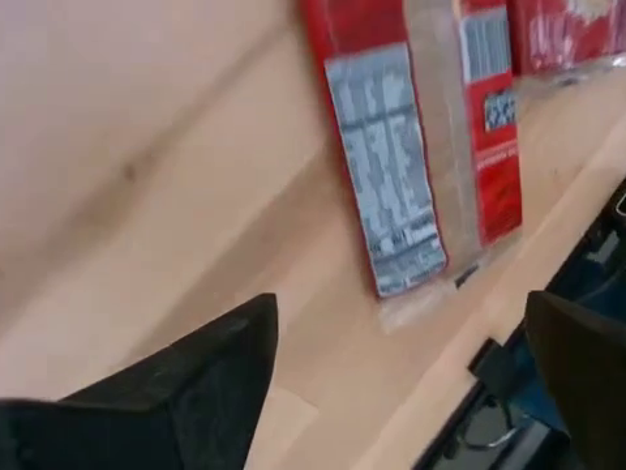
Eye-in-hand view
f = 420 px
What's the remaining forward stroke to the label-side packet at pixel (x=393, y=157)? (Unit: cm) Round it. Return JSON. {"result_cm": 9}
In the wrist cam view, is the label-side packet at pixel (x=393, y=157) up or down from where the gripper points, and by how much? (Unit: cm) Round it. Return JSON. Use signs: + is down. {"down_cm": -3}
